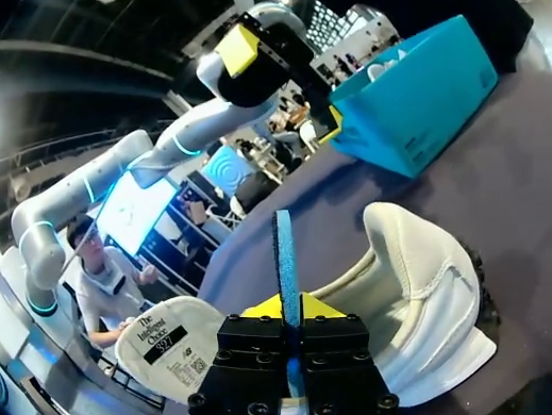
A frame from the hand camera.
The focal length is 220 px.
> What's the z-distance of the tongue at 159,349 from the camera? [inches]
roughly 4.0 inches
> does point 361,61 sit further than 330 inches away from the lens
no
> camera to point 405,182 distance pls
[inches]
roughly 10.8 inches
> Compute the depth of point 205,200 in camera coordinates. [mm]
roughly 4563 millimeters
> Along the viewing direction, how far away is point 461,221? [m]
roughly 0.160 meters
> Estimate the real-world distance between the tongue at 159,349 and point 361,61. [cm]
roughly 785.9 centimeters
